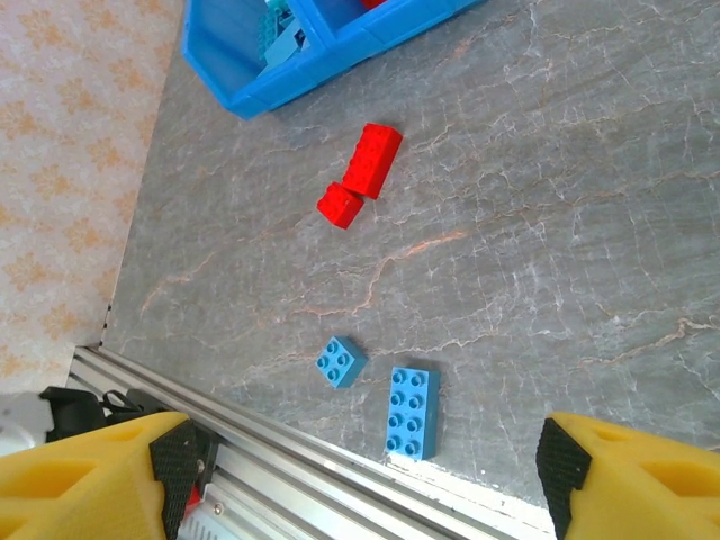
Does this frame include the long blue brick?
Yes.
Which is the far one, the red brick near column 371, row 161 or the spot at pixel column 82, row 482?
Farther: the red brick near column 371, row 161
How far off is the small blue brick near column 340, row 360 from whoever took this picture (mm)?
Close to 370 millimetres.
Find the depth of the spot at pixel column 62, row 133. Use mm.
The depth is 684 millimetres.
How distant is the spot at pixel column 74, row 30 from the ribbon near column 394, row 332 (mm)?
The camera can't see the ribbon from here.
Camera distance of the spot at pixel column 557, row 425 (mm)?
85 millimetres from the camera.
Locate the aluminium rail and estimate the distance from the camera (mm).
column 294, row 474, 402 millimetres
